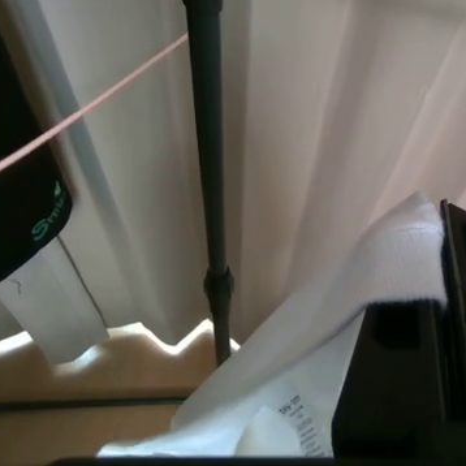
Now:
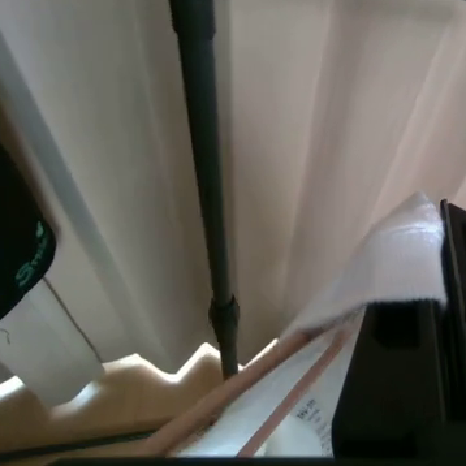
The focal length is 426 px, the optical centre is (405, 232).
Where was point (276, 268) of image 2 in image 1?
[280, 253]
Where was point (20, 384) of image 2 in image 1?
[29, 339]
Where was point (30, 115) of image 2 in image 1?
[58, 79]
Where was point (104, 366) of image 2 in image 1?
[109, 331]
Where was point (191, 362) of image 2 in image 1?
[191, 337]
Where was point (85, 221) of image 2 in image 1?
[100, 187]
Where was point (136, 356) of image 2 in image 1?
[139, 324]
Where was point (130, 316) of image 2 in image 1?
[137, 285]
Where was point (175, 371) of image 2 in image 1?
[174, 343]
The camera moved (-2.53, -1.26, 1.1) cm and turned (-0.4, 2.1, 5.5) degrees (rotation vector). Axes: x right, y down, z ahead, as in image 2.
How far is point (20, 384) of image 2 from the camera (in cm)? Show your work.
In image 1: (29, 339)
Lens distortion: too large to triangulate
Depth by eye: about 102.9 cm
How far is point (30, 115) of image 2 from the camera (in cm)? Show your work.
In image 1: (58, 79)
Lens distortion: too large to triangulate
Depth by eye: about 47.3 cm
